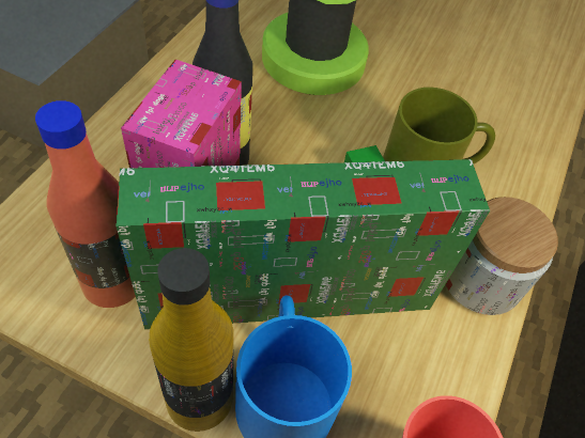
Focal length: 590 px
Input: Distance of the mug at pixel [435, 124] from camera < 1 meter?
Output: yes
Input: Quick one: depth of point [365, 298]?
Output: 0.575 meters, roughly.
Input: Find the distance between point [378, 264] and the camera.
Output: 0.522 meters, roughly.
